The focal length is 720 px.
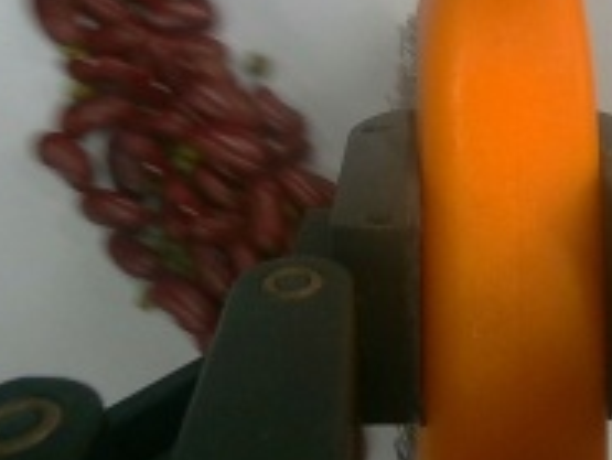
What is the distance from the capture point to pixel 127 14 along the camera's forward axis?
166 millimetres

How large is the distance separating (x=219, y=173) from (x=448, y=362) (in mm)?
96

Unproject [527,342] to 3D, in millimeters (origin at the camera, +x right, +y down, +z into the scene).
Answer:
(24, 12, 76)

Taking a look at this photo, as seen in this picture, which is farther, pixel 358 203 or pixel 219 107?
pixel 219 107

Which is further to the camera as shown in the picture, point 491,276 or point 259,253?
point 259,253

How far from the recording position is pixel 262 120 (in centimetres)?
16.6

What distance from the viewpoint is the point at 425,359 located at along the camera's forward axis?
80 mm

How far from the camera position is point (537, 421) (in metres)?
0.076

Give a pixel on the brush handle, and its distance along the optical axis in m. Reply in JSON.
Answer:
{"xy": [511, 279], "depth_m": 0.075}

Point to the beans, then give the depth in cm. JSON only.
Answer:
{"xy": [173, 186], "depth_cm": 16.3}

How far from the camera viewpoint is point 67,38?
0.544 ft

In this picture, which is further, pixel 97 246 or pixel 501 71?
pixel 97 246

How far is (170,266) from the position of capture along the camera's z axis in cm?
16.5

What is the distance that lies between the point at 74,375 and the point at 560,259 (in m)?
0.121

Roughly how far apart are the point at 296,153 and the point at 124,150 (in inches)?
1.44

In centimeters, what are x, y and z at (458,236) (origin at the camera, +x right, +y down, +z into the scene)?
(1.6, 0.1, 7.6)

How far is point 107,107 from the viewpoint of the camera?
0.165 m

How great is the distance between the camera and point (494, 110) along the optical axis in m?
0.070
